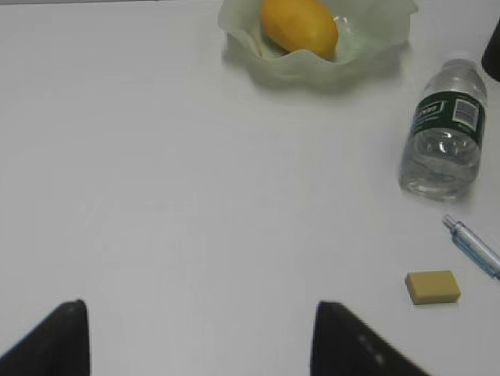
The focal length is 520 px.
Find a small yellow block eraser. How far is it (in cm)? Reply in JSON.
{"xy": [427, 286], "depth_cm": 38.1}
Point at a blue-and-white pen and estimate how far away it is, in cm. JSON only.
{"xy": [469, 244], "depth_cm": 41.0}
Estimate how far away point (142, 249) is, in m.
0.424
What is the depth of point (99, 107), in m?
0.545
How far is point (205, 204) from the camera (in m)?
0.453
